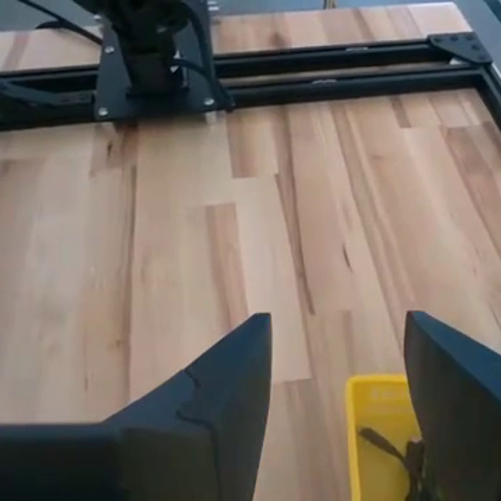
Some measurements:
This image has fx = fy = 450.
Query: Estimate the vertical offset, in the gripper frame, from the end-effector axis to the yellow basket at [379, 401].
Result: down 14.2 cm
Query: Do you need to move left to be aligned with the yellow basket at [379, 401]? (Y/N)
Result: N
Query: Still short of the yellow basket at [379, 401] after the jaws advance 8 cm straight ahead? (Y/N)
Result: Y
